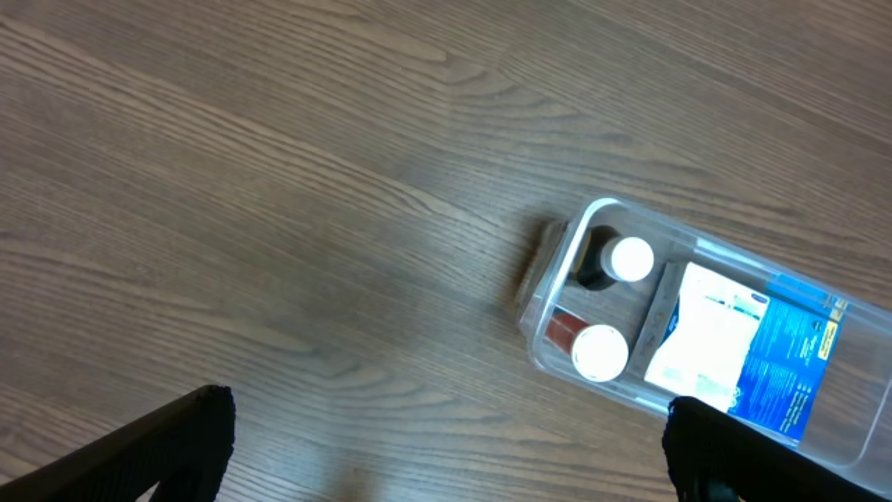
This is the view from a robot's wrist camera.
| fingertips to the white cap at column 600, row 350 (cm) | 20 |
